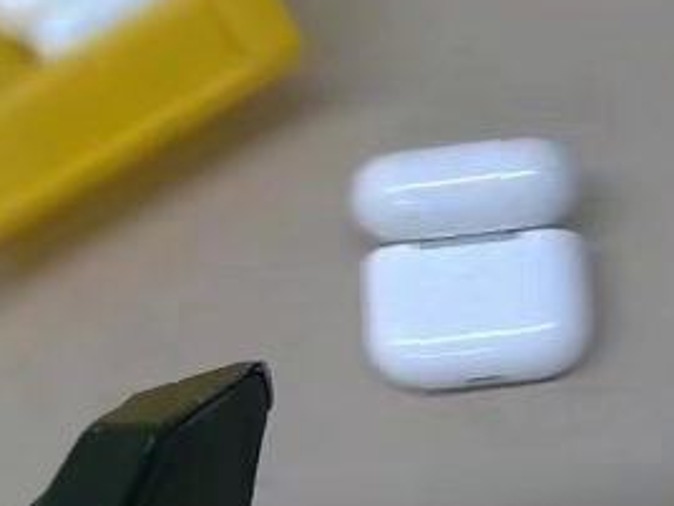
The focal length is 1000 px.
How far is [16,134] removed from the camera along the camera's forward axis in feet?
0.774

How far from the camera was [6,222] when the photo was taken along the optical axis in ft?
0.793

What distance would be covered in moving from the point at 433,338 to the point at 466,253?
0.021 m

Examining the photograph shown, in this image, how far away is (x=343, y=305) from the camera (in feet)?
0.790

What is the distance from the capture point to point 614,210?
236 mm

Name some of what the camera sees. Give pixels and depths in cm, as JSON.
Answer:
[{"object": "white case", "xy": [474, 305], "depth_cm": 21.5}]

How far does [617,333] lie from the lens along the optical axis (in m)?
0.219

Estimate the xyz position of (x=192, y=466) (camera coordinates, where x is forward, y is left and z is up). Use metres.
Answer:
(0.079, 0.011, -0.017)

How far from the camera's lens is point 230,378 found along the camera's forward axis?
3.69 inches

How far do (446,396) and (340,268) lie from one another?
44mm

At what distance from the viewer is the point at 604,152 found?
24.4 centimetres

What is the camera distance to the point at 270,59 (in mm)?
245

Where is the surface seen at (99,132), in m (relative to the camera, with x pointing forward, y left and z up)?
(0.241, 0.053, 0.027)
